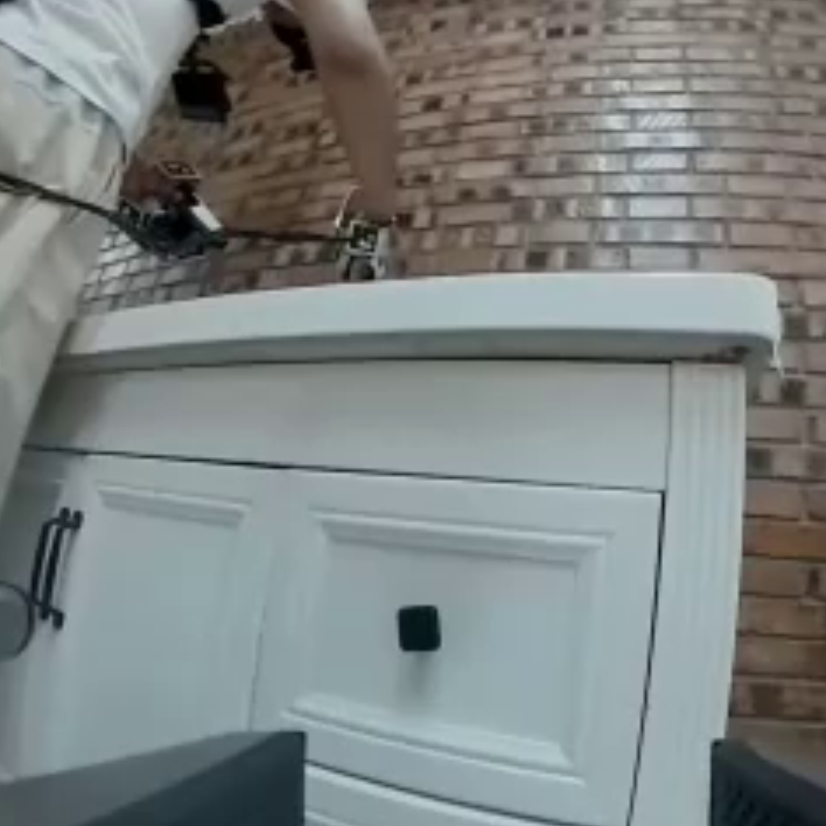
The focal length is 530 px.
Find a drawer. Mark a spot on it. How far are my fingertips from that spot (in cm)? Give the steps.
Where the fingertips would meet: at (461, 731), depth ≈ 10.7 cm
Drawer: at (456, 635), depth ≈ 35.5 cm
Forward = object depth − fingertip depth = 35.5 − 10.7 = 24.8 cm
Right of the fingertips ≈ -1.9 cm
Down from the fingertips ≈ 5.2 cm
Total distance = √(forward² + right² + down²) = √(24.8² + (-1.9)² + 5.2²) = 25.4 cm
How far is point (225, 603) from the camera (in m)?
0.408
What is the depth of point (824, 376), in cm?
76.3
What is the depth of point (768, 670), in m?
0.698
